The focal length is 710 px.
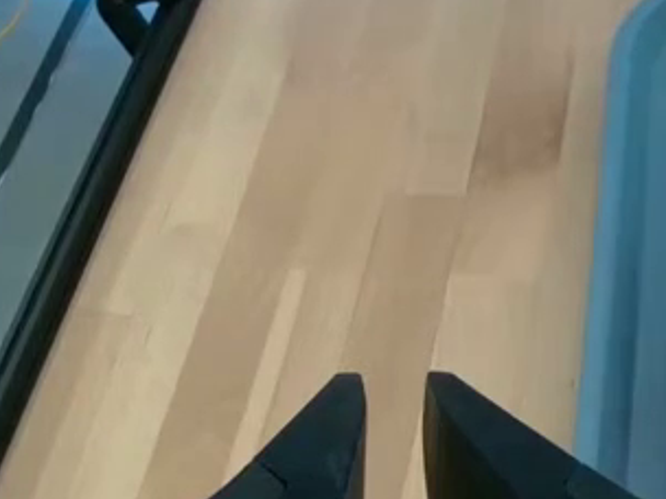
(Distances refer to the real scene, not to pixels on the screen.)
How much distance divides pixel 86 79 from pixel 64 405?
1.901 metres

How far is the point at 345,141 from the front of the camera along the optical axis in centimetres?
45.6

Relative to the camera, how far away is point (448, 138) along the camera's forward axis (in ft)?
1.415

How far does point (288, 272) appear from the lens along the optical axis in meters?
0.421

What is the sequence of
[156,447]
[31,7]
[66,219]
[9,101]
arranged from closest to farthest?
[156,447] < [66,219] < [9,101] < [31,7]

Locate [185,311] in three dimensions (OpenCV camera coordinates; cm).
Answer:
(-9.0, 3.8, 43.1)

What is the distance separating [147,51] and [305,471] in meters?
0.521

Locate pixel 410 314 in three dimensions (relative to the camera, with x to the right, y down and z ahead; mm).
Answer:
(42, 35, 382)

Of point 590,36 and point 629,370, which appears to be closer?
point 629,370

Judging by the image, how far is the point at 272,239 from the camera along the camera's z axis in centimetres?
43.6

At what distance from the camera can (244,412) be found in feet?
1.261

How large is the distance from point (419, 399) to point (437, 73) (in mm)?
216

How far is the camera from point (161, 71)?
0.539m

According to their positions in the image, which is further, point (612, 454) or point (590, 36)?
point (590, 36)

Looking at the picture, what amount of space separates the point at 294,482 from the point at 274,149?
16.31 inches

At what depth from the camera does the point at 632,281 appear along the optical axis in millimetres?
345

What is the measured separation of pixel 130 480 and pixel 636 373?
26.9 centimetres

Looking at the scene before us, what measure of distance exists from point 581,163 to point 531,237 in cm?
5.3

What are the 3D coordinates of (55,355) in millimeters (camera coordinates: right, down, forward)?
(-177, 68, 446)

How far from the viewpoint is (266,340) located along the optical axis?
40.3cm

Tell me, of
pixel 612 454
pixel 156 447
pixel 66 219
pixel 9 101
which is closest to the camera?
pixel 612 454

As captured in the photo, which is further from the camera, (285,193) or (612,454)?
(285,193)

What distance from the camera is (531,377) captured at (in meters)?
0.344
